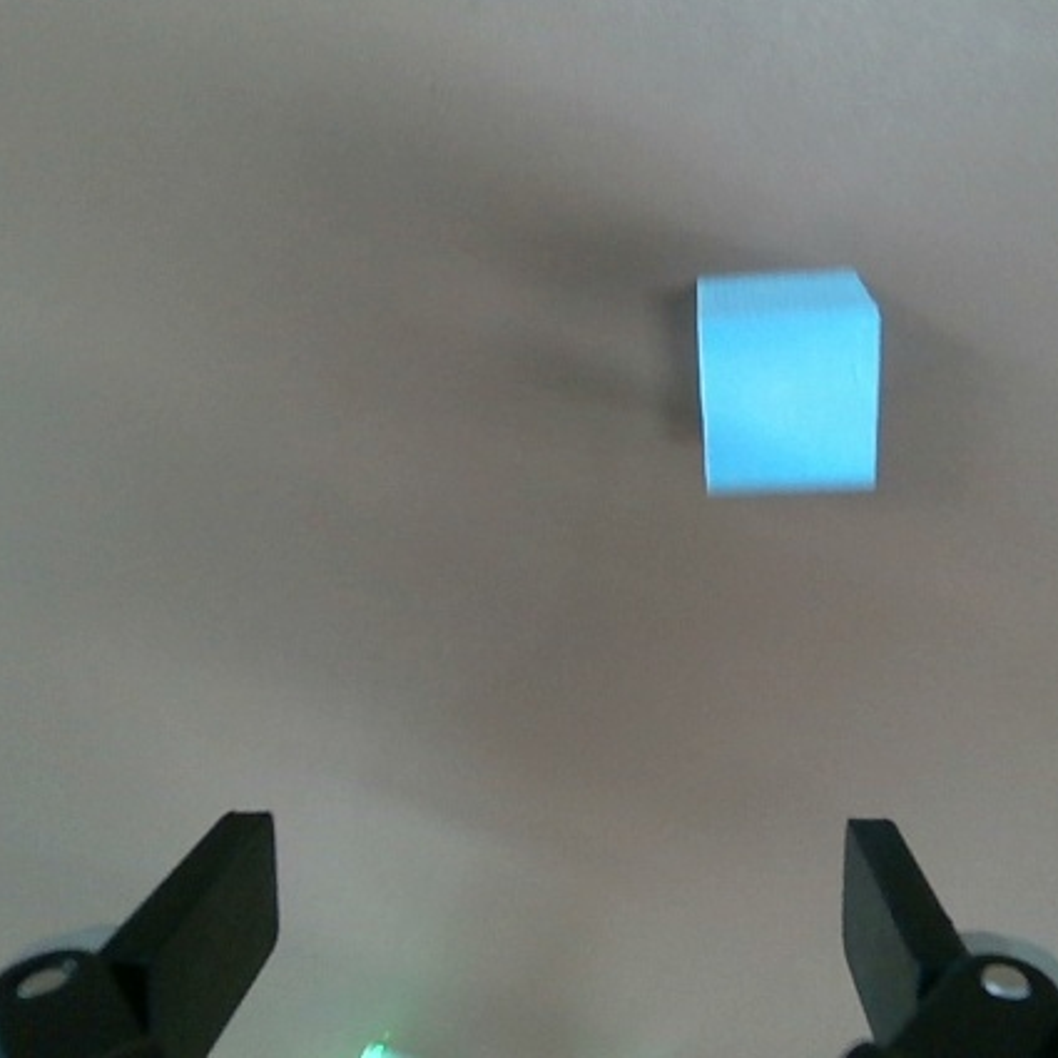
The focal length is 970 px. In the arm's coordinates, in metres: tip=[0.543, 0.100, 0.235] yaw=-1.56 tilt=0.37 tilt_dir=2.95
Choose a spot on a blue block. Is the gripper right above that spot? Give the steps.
Blue block: pixel (790, 382)
Going straight down, the gripper lands at: (642, 362)
Error right in the picture ~ 0.052 m
Error up in the picture ~ 0.014 m, ignoring height (the point only appears below the landing spot because of the viewpoint)
Picture right, in the arm's axes = (cos(yaw), sin(yaw)) = (cos(-1.56), sin(-1.56)) = (0.011, -1.000)
Picture up, in the arm's axes = (-sin(yaw), cos(yaw)) = (1.000, 0.011)
Move = error right * picture right + error up * picture up = 0.052 * (0.011, -1.000) + 0.014 * (1.000, 0.011) = (0.015, -0.052) m
Goal = tip + move = (0.543, 0.100) + (0.015, -0.052) = (0.558, 0.048) m
Length of the move = sqrt(0.015**2 + (-0.052)**2) = 0.054 m
Lined up (within 0.02 m)? 0.054 >= 0.02, so no
